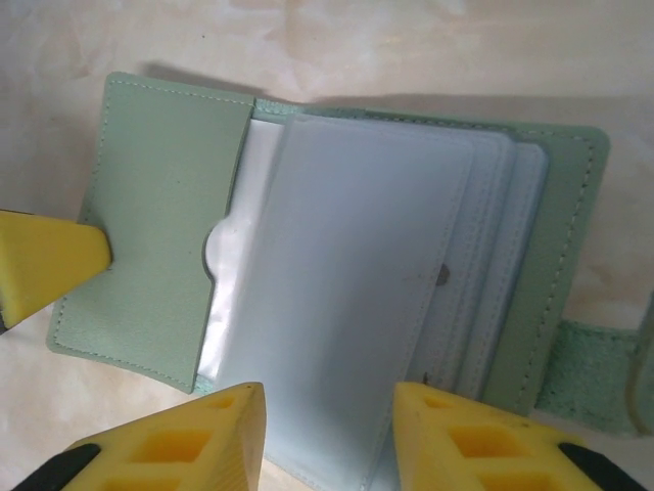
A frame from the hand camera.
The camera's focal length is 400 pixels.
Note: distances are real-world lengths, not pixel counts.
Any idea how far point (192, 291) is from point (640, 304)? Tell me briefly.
distance from point (192, 291) to point (640, 304) is roughly 13.3 cm
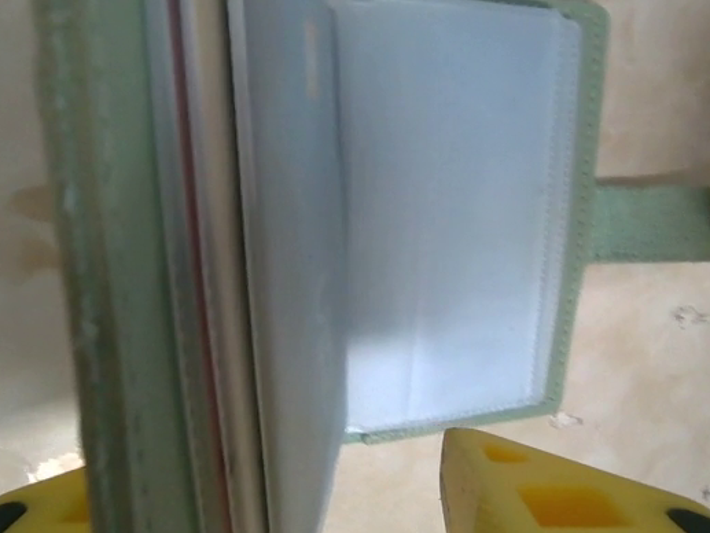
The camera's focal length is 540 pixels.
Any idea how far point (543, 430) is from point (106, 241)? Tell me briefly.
distance from point (543, 430) to point (106, 241) is roughly 14.4 cm
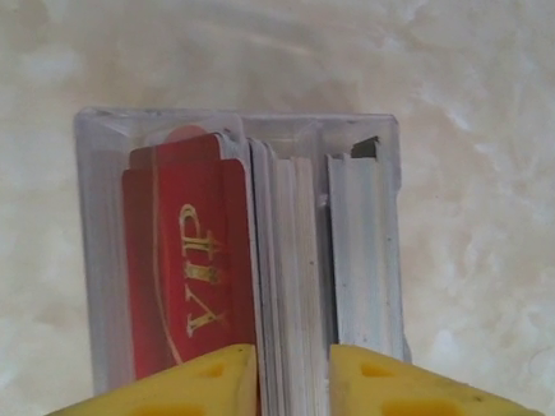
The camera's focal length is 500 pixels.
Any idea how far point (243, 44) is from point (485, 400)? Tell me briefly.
distance from point (243, 44) to point (485, 400) is roughly 15.4 cm
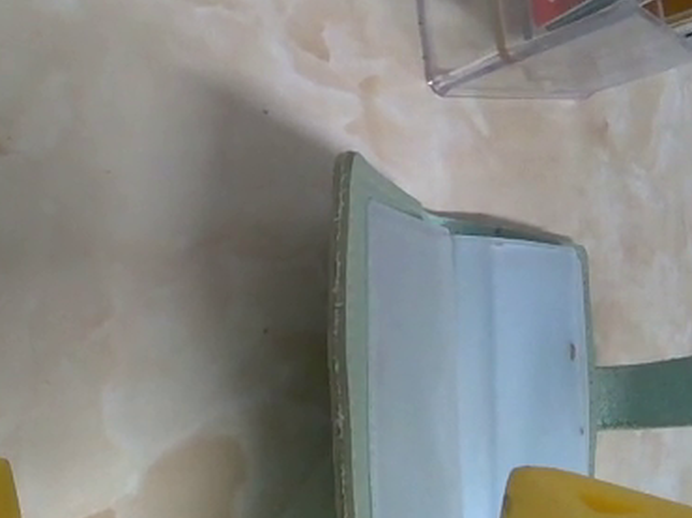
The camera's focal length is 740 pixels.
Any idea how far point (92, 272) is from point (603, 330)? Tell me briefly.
distance from point (92, 272) to point (603, 330) is roughly 20.1 cm
